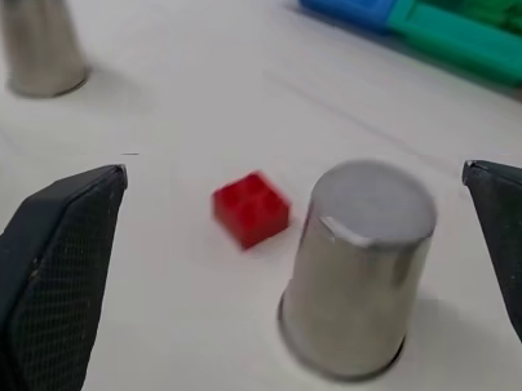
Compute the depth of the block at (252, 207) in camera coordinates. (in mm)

271 millimeters

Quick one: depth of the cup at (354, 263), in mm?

188 millimeters

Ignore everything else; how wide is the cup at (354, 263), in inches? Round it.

2 inches

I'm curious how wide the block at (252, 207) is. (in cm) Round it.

4 centimeters

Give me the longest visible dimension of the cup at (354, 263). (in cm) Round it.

9 centimeters

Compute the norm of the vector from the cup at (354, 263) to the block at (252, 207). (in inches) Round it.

4 inches

